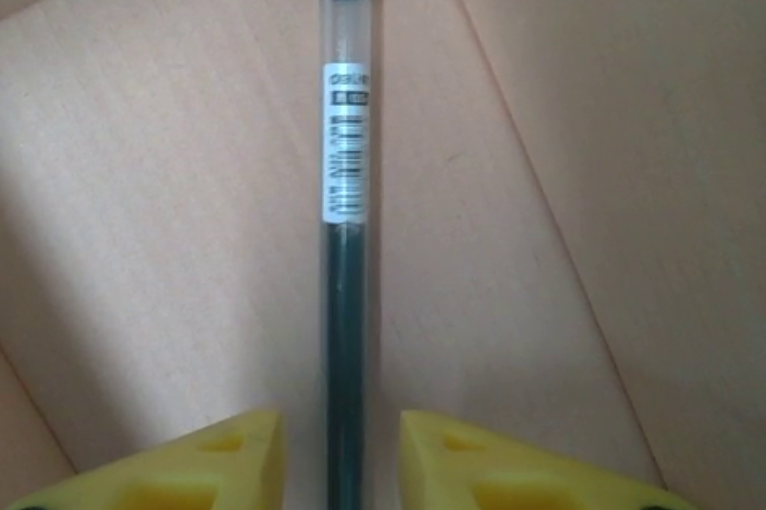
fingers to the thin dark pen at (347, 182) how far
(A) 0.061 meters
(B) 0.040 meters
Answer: (B) 0.040 meters
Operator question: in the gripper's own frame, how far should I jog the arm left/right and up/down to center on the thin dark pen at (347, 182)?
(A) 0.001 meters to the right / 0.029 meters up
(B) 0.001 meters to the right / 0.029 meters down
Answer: (A) 0.001 meters to the right / 0.029 meters up
